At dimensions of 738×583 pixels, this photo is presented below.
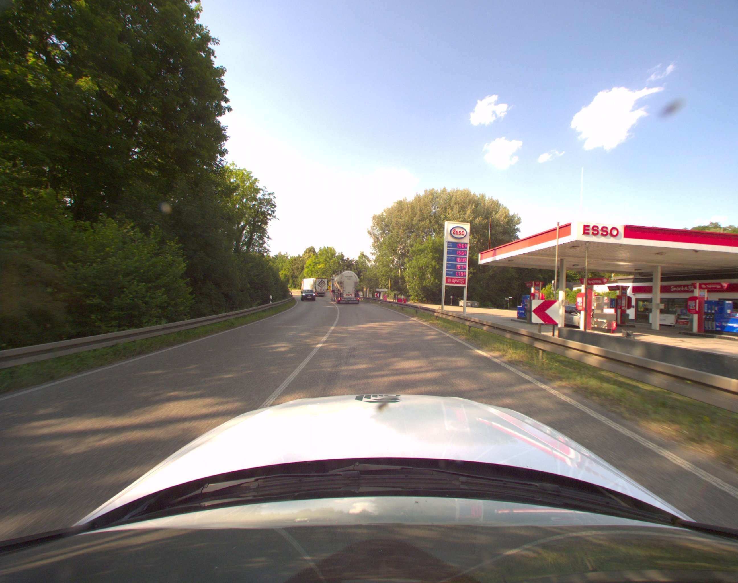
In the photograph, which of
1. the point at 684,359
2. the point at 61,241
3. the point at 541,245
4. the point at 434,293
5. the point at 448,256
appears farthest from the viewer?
the point at 434,293

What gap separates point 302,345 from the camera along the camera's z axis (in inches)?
310

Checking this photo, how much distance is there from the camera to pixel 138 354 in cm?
694

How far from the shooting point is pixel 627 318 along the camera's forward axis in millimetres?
25711

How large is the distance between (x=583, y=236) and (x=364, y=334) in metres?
11.7

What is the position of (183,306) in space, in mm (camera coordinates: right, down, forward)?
(-7472, 642, 10808)

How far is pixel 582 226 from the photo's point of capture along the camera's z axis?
13.3 m

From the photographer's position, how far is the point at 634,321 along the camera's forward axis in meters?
25.1

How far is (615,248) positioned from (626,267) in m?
8.97

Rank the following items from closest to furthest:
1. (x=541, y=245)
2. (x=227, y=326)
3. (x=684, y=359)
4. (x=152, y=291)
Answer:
(x=684, y=359)
(x=152, y=291)
(x=227, y=326)
(x=541, y=245)

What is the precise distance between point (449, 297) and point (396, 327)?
54.3 m

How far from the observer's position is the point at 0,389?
4.44m

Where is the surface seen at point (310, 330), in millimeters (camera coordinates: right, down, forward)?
(-2485, 1583, 10814)

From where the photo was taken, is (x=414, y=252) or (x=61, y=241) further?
(x=414, y=252)

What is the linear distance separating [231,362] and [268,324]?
716cm

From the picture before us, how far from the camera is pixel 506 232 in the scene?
74667 mm

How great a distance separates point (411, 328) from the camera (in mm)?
11300

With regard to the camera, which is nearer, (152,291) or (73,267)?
(73,267)

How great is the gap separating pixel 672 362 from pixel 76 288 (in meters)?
15.4

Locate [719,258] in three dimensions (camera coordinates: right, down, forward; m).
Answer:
(20.84, -1.85, 16.69)

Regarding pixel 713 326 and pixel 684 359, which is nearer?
pixel 684 359

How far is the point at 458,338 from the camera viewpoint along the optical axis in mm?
8826

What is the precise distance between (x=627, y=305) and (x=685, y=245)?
931 cm
